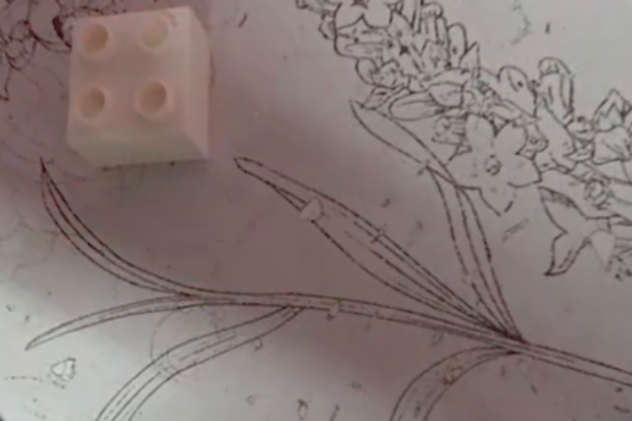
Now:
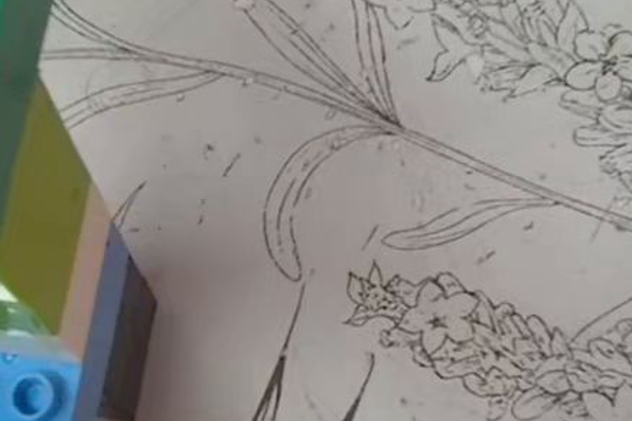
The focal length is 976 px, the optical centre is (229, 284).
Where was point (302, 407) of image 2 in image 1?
out of view
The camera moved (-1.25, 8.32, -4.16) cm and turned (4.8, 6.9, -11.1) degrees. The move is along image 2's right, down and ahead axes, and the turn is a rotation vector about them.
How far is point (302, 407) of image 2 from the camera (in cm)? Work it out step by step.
Match in image 1: out of view, so can't triangulate
Depth by eye ≈ 25.2 cm
